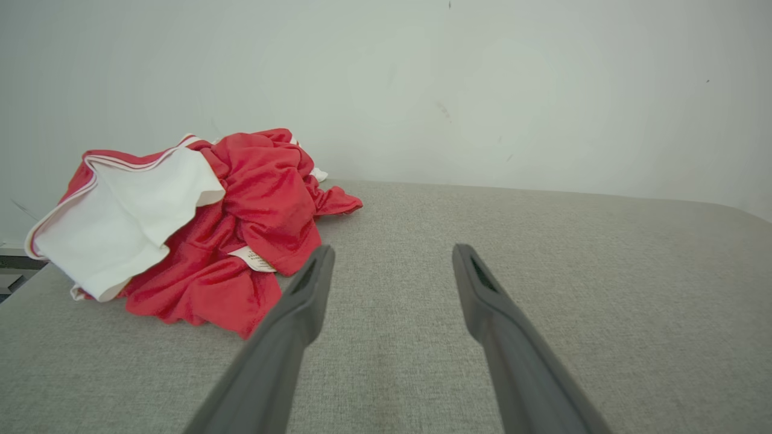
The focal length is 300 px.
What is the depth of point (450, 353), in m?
0.19
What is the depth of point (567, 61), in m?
0.54
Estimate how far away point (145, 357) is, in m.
0.18
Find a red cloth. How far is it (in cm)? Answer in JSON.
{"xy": [199, 288], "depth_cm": 19.0}
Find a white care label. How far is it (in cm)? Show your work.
Position in the image: (256, 263)
Edges: (237, 249), (274, 272)
Span in pixels = √((274 - 237)² + (272 - 249)²) = 44 px
Real span ≈ 3.2 cm
Depth = focal length × real span / span in pixels = 300 × 3.2 / 44 = 21.8 cm
